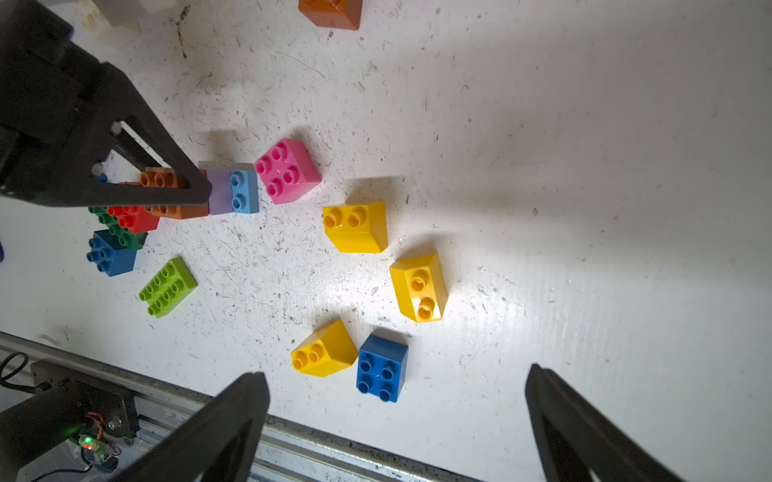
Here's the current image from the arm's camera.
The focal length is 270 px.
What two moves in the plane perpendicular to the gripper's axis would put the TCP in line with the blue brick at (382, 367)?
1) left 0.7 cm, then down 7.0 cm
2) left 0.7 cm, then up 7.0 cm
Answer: 1)
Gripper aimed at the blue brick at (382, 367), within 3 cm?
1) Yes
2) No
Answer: 2)
